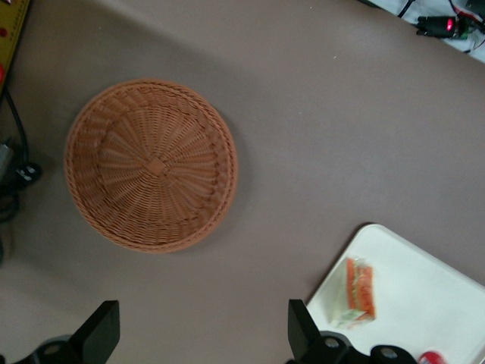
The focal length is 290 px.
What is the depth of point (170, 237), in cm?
52.8
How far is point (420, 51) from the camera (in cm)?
51.8
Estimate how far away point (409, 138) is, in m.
0.54
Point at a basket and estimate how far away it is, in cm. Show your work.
Position in the image: (150, 159)
Opposite edges: (66, 151), (236, 179)
Apparent span = sqrt((236 - 66)**2 + (179 - 151)**2) = 172 px
Real span ~ 28.8 cm
Depth = focal length * real span / apparent span = 290 * 28.8 / 172 = 48.6 cm
